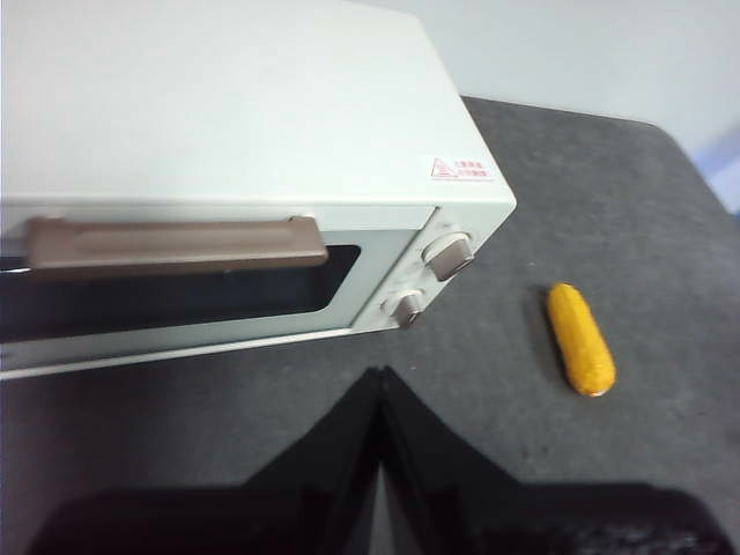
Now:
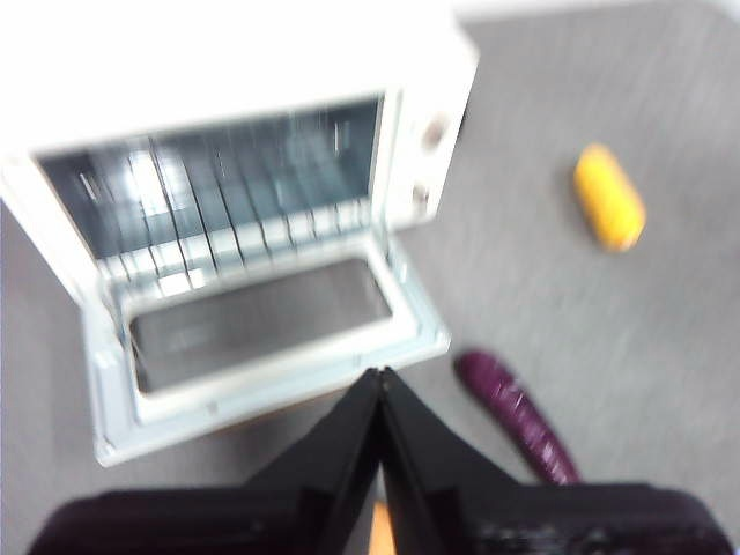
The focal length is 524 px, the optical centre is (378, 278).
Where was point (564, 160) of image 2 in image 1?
[536, 284]
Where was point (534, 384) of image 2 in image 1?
out of view
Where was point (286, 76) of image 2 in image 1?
[298, 166]
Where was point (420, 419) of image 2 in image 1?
on the gripper
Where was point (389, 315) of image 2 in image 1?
hidden
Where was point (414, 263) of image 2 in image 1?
hidden
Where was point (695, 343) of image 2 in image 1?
hidden
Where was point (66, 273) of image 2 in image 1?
out of view
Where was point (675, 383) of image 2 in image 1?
out of view
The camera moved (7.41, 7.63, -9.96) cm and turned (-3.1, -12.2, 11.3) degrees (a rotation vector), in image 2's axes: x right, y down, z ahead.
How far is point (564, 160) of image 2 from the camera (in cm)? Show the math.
In image 1: (536, 284)
Lens distortion: small
Corrected for the turn = (536, 284) rotated by (3.1, 12.2, -11.3) degrees = (663, 209)
Disparity in x = 663 − 564 = 99 px
Pixels from centre = 663 − 378 = 285 px
Depth = (focal length × move right − pixels from centre × move ahead) ÷ disparity = (524 × 7.41 − 285 × (-9.96)) ÷ 99 = (3882.84 − (-2838.6)) ÷ 99 = 6721.44 ÷ 99 = 67.9 cm
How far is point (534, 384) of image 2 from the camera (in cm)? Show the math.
In image 1: out of view, so can't triangulate
Estimated depth ≈ 49.6 cm
